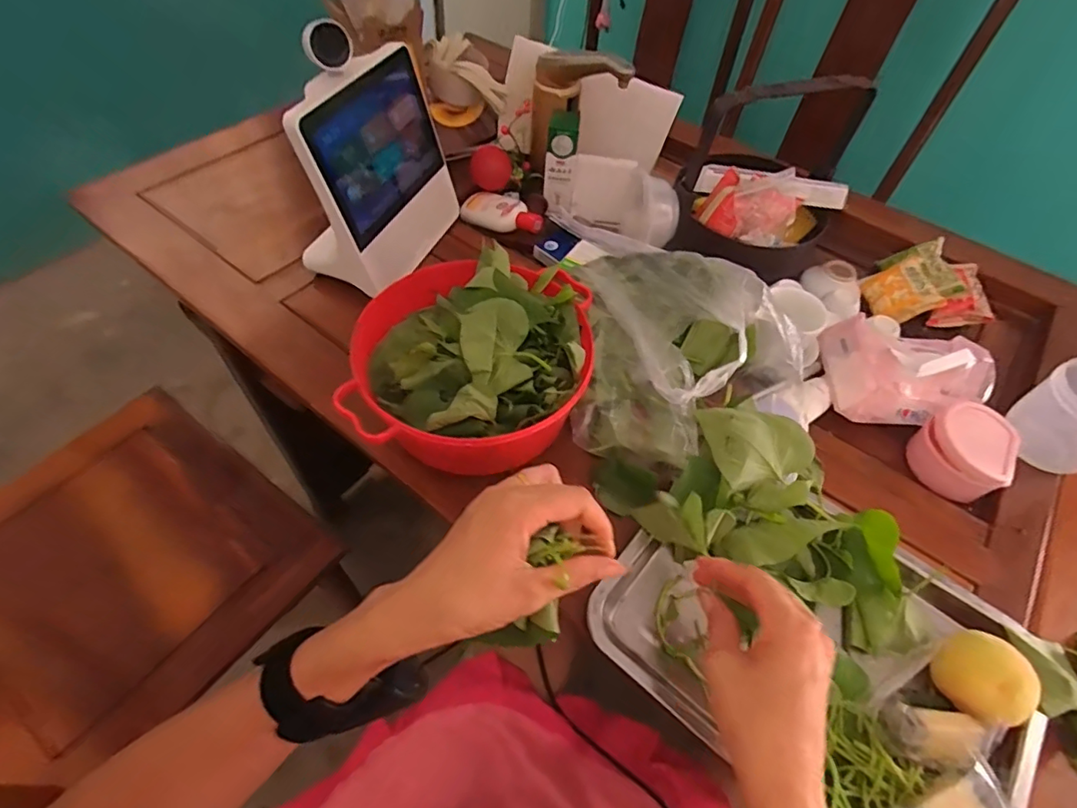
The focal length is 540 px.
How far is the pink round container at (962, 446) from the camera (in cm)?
55.5
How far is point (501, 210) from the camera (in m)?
0.753
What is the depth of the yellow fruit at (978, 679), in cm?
40.1
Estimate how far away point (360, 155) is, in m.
0.575
